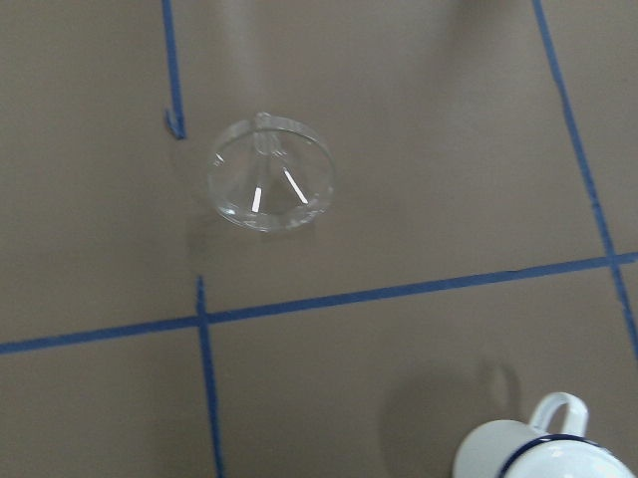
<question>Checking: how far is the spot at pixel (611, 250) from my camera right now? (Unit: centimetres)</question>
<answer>It's about 45.3 centimetres away.</answer>
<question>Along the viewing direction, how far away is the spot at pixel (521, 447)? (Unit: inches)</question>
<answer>That's 12.8 inches.</answer>
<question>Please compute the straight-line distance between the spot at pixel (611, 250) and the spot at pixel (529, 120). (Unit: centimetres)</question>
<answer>approx 15.2 centimetres</answer>
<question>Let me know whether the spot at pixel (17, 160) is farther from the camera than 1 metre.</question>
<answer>no</answer>
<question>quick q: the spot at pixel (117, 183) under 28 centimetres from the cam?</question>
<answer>no</answer>
